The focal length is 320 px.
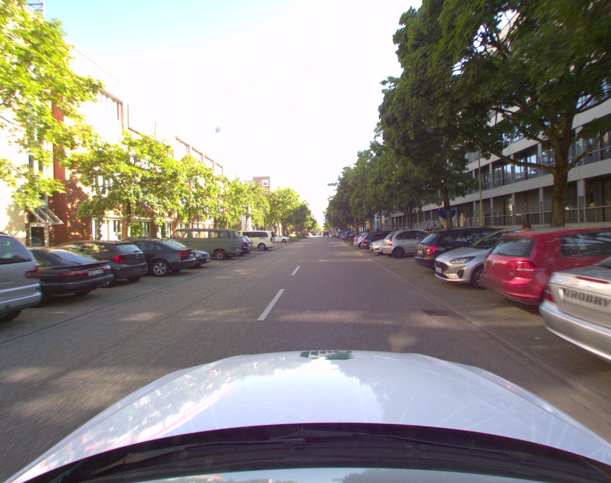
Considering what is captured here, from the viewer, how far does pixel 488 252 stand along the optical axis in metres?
6.16

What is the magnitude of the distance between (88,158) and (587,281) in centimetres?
2254

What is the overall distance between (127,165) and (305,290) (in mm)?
16554

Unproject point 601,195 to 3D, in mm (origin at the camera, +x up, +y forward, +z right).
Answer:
(3055, 20053, 19887)

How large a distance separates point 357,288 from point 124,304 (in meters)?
5.74

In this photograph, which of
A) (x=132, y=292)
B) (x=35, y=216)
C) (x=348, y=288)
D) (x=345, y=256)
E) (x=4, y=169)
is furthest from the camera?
(x=35, y=216)

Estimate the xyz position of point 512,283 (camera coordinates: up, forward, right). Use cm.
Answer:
(-68, 513, 347)

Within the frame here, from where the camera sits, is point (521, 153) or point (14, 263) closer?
point (14, 263)

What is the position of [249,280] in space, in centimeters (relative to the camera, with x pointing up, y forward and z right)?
(-126, 1053, -181)

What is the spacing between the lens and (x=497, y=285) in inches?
217

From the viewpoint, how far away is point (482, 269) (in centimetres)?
629

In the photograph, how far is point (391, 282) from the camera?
31.0 ft

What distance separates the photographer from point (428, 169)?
16.1 m

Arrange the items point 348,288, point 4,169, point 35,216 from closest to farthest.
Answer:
point 348,288 < point 4,169 < point 35,216

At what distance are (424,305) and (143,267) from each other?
9.14 m

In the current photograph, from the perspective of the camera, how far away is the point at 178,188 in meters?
22.6

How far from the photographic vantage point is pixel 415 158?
1530cm

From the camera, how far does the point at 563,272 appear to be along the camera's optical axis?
3.22 meters

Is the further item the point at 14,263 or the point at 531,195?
the point at 531,195

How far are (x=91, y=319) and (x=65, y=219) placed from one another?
20122 millimetres

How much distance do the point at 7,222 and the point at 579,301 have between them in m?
24.6

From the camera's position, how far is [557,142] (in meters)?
11.5

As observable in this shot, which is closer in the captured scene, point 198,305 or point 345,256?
point 198,305
